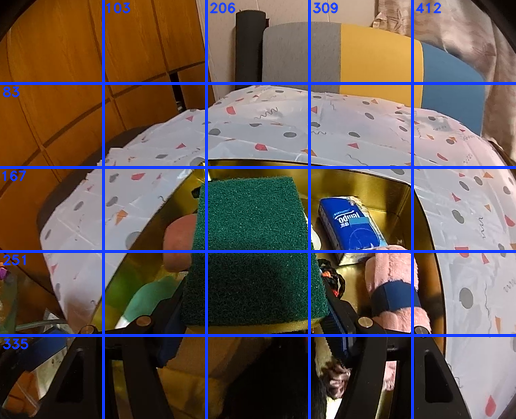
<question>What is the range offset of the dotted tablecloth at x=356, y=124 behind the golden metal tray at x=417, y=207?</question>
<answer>The difference in camera distance, the dotted tablecloth at x=356, y=124 minus the golden metal tray at x=417, y=207, is 28.9 centimeters.</answer>
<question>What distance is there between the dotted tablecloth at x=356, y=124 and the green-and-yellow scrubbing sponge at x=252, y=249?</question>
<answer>The dotted tablecloth at x=356, y=124 and the green-and-yellow scrubbing sponge at x=252, y=249 are 50.5 centimeters apart.</answer>
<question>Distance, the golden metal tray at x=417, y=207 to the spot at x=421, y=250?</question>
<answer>The direct distance between the golden metal tray at x=417, y=207 and the spot at x=421, y=250 works out to 5.0 centimeters.</answer>
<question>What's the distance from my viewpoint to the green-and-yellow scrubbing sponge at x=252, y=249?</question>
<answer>The range from the camera to the green-and-yellow scrubbing sponge at x=252, y=249 is 10.6 centimeters.</answer>
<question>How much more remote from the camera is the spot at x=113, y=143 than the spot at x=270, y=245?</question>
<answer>Behind the spot at x=270, y=245, at a greater camera distance, sits the spot at x=113, y=143, by 49.7 centimeters.</answer>
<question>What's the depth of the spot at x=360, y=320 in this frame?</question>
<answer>By my estimate, the spot at x=360, y=320 is 7.2 centimeters from the camera.</answer>
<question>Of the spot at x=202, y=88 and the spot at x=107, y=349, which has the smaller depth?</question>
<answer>The nearer to the camera, of the spot at x=202, y=88 and the spot at x=107, y=349, is the spot at x=107, y=349.</answer>
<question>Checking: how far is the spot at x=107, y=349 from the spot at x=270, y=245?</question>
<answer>The segment joining the spot at x=107, y=349 and the spot at x=270, y=245 has a length of 9.3 centimeters.</answer>
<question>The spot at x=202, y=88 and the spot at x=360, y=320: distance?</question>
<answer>The distance separating the spot at x=202, y=88 and the spot at x=360, y=320 is roughly 146.6 centimeters.</answer>
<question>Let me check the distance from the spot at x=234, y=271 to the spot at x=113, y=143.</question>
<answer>Measured in 3D, the distance from the spot at x=234, y=271 to the spot at x=113, y=143 is 77.7 centimeters.</answer>
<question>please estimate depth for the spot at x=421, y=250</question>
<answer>In this image, the depth of the spot at x=421, y=250 is roughly 15.2 centimeters.</answer>
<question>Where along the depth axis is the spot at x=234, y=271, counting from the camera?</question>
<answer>The camera depth at the spot at x=234, y=271 is 9.7 centimeters.</answer>
